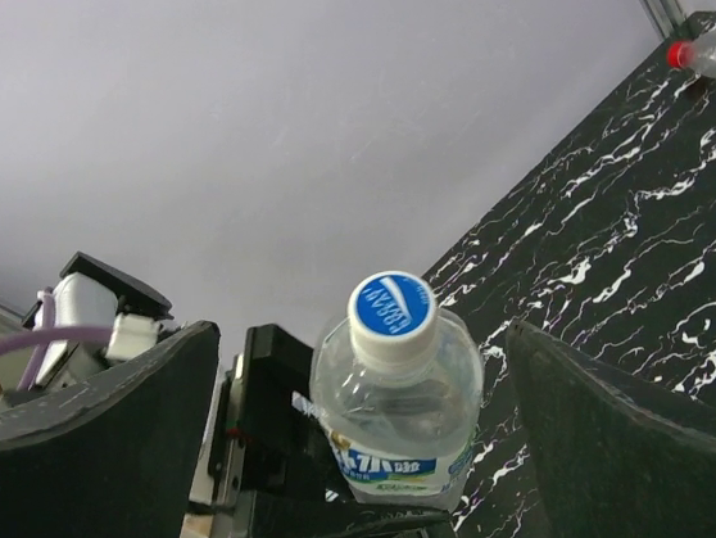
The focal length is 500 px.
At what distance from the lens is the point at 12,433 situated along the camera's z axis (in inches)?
2.80

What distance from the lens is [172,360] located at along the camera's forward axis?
112 mm

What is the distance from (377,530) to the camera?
0.26 m

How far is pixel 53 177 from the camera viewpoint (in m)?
0.71

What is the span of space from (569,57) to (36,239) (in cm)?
85.2

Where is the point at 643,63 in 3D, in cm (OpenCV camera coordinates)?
(43.6, -31.3, 74.9)

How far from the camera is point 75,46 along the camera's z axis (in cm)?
64.5

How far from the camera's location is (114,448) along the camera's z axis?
0.09 m

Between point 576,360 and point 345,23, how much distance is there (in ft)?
2.27

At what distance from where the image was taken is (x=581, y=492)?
93mm

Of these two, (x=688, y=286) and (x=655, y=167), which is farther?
(x=655, y=167)

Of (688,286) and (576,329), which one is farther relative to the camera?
(576,329)

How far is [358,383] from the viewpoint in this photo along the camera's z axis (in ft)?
0.60

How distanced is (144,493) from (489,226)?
0.74m

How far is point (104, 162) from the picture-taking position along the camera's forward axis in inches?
28.13

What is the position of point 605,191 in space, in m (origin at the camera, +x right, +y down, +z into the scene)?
(0.327, -0.102, 0.653)

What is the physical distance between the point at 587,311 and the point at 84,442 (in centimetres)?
57.4

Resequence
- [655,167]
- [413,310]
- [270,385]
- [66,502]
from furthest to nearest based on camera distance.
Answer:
[655,167], [270,385], [413,310], [66,502]

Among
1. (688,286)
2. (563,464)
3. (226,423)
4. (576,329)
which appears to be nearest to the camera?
(563,464)

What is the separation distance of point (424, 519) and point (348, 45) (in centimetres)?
63.0

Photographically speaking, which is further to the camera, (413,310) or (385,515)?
(385,515)

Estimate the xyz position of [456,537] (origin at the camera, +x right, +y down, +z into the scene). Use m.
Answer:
(0.103, 0.281, 0.520)

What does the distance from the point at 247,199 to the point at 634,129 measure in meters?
0.57
